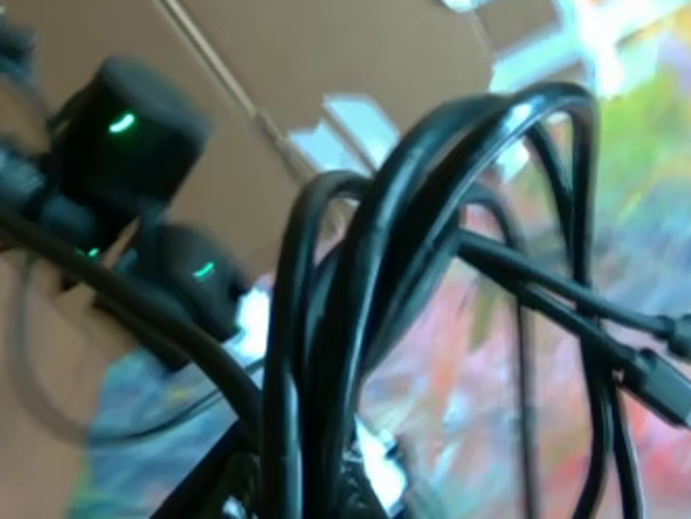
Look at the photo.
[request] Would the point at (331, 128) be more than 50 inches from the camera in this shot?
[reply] no
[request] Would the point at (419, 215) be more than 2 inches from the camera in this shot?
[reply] yes
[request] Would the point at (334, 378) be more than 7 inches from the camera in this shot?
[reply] no
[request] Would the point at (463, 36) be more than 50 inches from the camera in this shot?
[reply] no
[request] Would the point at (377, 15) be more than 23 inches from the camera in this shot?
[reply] yes
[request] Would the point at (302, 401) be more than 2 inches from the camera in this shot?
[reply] yes
